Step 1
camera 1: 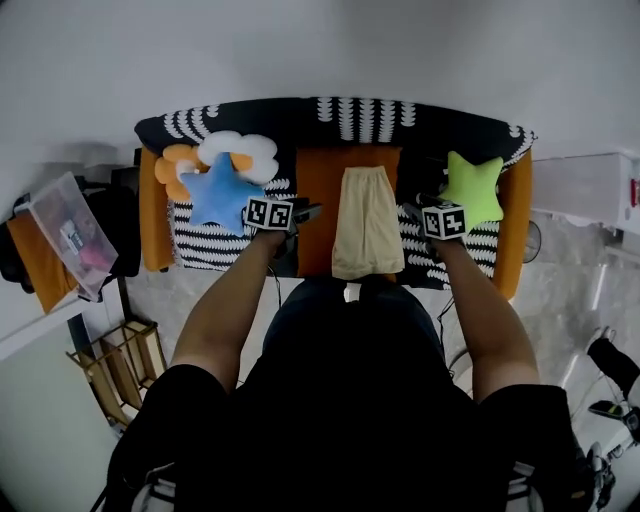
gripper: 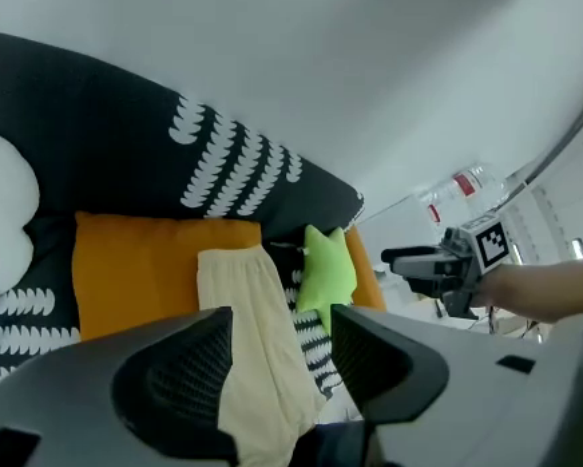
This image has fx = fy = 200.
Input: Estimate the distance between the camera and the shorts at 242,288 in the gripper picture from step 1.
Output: 34.5 cm
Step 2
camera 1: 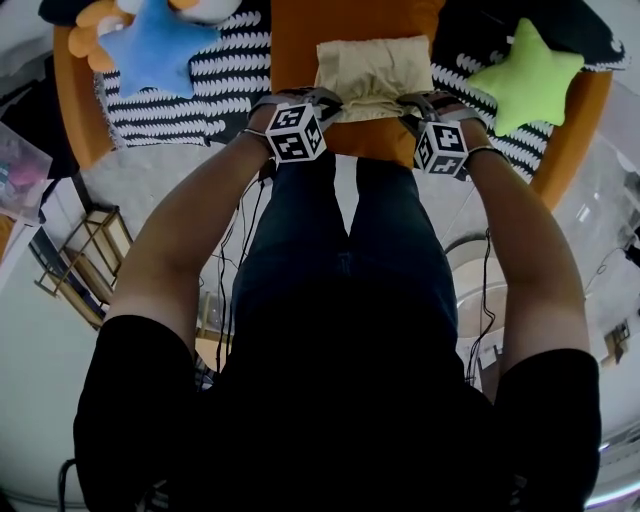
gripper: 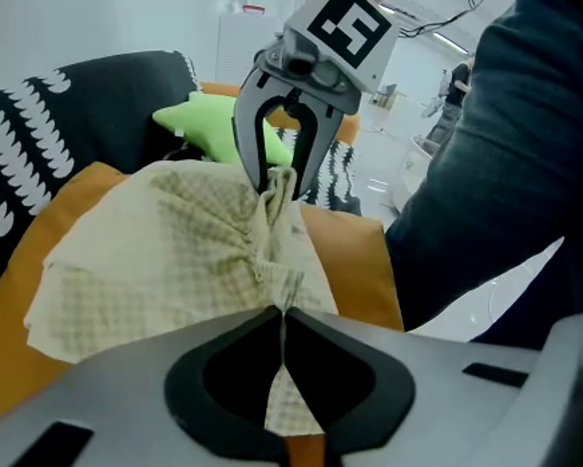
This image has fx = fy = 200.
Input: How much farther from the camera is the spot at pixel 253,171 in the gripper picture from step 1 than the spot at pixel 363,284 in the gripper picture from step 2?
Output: 18.1 cm
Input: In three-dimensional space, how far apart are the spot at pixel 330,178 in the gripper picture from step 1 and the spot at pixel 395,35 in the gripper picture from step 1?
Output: 40.7 cm
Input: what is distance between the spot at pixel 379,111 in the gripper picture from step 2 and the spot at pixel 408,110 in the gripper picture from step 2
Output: 88.3 cm
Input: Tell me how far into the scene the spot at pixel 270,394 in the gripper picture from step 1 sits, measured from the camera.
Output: 29.3 cm
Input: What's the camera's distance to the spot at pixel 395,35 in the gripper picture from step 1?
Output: 23.7 cm
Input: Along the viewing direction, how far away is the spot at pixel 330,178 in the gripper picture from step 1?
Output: 59.8 cm
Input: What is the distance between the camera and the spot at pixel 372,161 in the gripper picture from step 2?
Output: 247.8 cm
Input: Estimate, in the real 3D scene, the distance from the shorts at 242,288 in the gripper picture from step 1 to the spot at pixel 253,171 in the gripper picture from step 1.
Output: 22.6 cm
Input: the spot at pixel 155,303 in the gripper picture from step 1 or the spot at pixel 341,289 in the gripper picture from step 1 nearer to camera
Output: The spot at pixel 155,303 in the gripper picture from step 1
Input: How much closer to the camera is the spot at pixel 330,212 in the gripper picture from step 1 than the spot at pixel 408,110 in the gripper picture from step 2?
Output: 269.6 cm
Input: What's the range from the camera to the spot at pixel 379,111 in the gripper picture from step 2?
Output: 315.9 cm
